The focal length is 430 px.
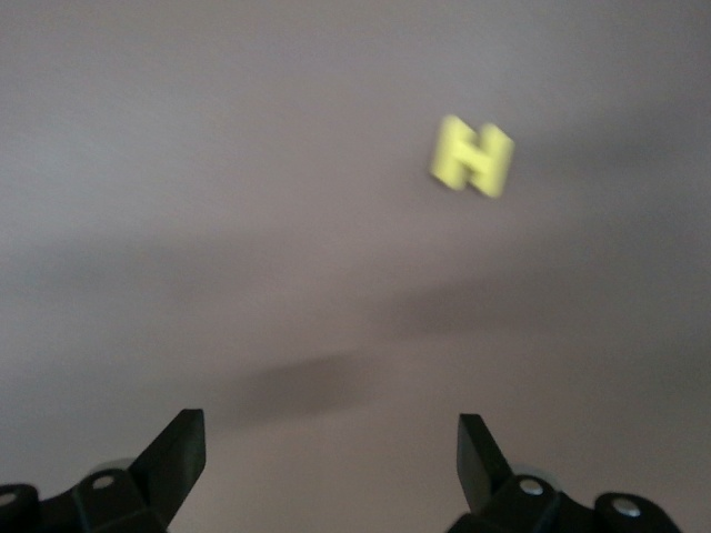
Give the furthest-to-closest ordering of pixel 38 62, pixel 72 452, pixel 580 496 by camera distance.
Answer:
1. pixel 580 496
2. pixel 72 452
3. pixel 38 62

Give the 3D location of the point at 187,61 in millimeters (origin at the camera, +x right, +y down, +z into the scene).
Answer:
(-86, -105, 213)

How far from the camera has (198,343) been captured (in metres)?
0.250

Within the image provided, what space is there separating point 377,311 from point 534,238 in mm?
98

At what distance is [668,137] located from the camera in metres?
0.232

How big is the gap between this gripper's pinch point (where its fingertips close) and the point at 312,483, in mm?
136

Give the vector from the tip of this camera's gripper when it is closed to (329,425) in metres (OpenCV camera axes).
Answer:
(-0.008, 0.034, 0.102)

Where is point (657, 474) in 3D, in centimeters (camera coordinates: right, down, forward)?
(19.9, 13.6, 28.5)

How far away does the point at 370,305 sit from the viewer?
24.8 centimetres

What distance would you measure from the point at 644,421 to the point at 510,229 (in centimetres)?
16.0

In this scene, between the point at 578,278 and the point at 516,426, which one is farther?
the point at 516,426

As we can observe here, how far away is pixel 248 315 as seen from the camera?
0.247 m

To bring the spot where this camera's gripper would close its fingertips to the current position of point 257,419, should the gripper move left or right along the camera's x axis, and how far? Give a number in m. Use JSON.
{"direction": "left", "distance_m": 0.052}

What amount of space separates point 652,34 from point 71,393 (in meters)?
0.378

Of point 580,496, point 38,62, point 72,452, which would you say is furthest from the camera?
point 580,496

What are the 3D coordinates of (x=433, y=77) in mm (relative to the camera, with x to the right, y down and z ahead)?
(38, -99, 219)

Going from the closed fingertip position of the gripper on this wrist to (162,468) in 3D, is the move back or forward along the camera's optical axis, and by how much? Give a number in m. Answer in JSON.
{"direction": "back", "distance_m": 0.046}

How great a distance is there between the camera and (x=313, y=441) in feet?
0.883

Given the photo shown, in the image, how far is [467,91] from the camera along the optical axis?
0.727ft

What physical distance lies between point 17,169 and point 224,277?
0.119 m

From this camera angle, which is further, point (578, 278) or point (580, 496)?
point (580, 496)

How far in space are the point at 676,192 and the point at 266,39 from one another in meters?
0.236

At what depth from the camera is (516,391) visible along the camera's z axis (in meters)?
0.266

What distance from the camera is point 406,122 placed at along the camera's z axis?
0.224 meters

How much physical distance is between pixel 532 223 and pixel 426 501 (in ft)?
0.628

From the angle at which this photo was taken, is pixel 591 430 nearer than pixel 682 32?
No

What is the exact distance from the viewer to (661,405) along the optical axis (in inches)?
10.72
